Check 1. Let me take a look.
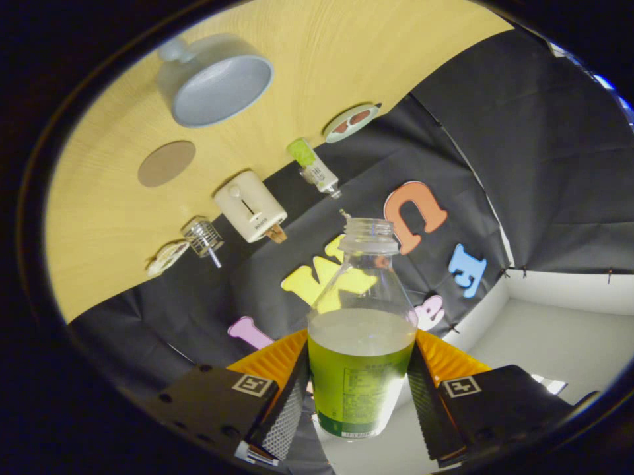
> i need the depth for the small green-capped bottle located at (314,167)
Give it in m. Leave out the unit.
0.538
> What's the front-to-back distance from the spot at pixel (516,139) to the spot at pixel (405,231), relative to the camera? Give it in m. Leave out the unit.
0.436
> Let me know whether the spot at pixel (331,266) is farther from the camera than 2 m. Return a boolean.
false
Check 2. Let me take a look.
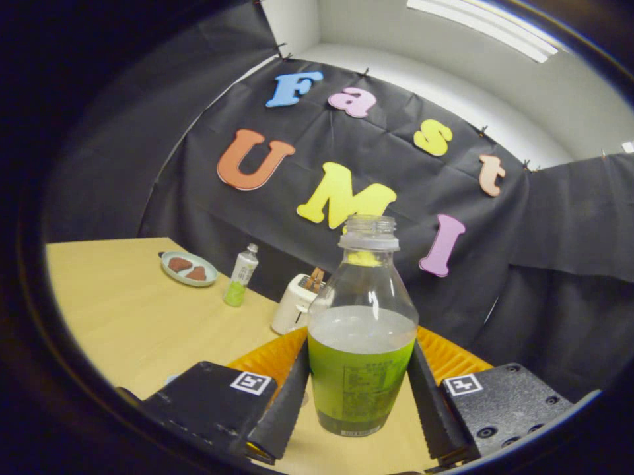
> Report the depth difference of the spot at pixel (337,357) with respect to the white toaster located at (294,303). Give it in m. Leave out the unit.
-0.427
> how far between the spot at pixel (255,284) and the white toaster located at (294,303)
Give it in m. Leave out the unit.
0.357
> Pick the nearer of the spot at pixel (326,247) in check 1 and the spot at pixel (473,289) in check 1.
spot at pixel (326,247) in check 1
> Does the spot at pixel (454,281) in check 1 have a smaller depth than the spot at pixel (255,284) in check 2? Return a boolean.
false
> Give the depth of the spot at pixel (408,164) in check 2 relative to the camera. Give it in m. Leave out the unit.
0.824
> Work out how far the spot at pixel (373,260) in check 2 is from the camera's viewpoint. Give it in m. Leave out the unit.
0.105
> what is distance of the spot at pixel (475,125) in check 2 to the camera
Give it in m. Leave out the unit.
0.801
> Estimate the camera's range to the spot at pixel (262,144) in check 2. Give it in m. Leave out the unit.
0.839
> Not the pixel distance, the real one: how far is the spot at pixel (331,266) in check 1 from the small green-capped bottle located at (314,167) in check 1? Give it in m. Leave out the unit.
0.470
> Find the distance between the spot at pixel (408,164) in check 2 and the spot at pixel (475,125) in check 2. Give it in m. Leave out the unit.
0.623
